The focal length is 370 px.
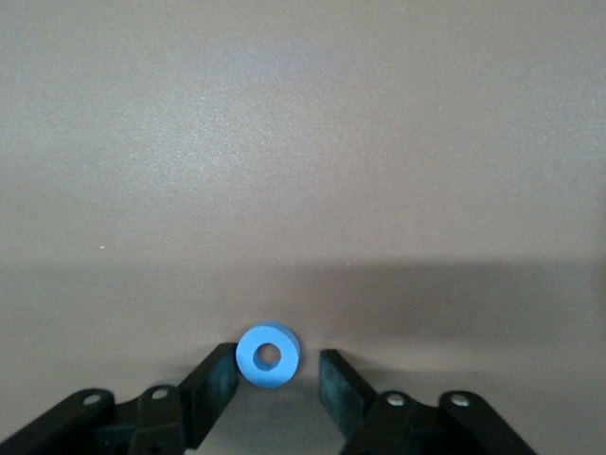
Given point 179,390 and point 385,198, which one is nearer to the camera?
point 179,390

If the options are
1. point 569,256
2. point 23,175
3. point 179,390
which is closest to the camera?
point 179,390

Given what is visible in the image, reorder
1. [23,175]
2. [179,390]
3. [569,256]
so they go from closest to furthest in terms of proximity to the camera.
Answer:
[179,390] < [569,256] < [23,175]

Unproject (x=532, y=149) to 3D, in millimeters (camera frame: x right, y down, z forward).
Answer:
(87, -31, 140)

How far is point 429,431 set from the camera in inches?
3.82

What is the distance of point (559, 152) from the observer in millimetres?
139

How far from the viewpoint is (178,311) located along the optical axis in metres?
0.156

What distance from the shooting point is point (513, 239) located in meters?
0.142

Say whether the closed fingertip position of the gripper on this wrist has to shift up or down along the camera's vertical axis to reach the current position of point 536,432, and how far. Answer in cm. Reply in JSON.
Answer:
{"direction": "down", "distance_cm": 2.1}

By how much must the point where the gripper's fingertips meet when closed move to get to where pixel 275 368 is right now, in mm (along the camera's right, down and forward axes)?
(-1, -4, -18)

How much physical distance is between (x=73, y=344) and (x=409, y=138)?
0.554ft

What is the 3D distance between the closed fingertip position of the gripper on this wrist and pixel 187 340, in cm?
4.2

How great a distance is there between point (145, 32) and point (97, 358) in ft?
0.466

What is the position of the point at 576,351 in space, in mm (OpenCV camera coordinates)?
(105, 48, 141)

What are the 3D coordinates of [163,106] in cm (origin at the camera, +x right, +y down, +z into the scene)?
(-6.0, -5.1, 15.3)

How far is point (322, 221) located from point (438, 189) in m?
0.048

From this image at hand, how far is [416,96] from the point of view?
0.143 metres

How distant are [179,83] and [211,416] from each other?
13.0 centimetres

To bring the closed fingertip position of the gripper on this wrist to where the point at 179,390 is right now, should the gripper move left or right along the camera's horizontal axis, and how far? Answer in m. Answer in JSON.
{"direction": "left", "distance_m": 0.029}

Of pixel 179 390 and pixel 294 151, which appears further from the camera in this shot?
pixel 294 151

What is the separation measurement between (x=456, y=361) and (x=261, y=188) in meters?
0.105

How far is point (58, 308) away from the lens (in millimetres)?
161

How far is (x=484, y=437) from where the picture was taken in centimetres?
9.1

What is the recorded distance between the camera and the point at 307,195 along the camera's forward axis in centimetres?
14.9

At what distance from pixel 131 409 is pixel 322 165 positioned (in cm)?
10.6

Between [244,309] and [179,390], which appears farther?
[244,309]

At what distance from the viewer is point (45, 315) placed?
162mm
